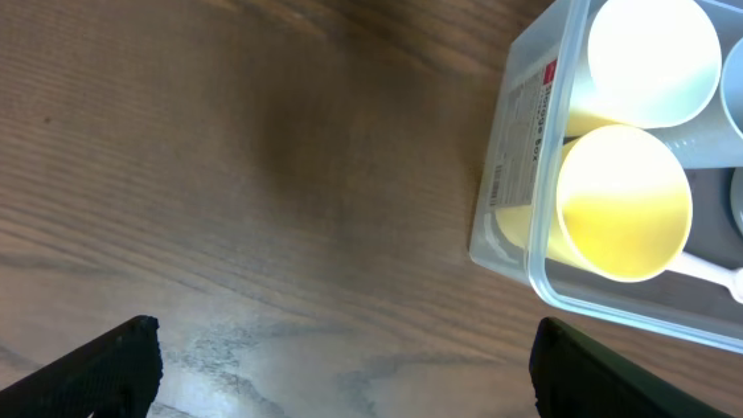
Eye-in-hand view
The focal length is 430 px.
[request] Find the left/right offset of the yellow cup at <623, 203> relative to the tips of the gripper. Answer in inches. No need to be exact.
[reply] 6 in to the right, approximately.
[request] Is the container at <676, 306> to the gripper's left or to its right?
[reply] Right for the container at <676, 306>.
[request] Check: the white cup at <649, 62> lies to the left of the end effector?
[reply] No
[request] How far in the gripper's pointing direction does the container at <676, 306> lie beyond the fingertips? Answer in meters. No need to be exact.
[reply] The container at <676, 306> is 0.17 m ahead.
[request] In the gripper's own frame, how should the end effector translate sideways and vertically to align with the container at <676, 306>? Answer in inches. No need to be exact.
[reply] Go 10 in to the right and 6 in down.
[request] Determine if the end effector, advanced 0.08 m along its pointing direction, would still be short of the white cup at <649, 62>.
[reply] Yes
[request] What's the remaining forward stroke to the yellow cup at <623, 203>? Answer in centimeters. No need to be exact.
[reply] 14 cm along the approach axis.
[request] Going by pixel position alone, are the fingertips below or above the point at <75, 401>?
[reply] In the picture, the fingertips are above the point at <75, 401>.
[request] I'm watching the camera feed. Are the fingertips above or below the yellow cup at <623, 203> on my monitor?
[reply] The fingertips appear below the yellow cup at <623, 203> in the image.
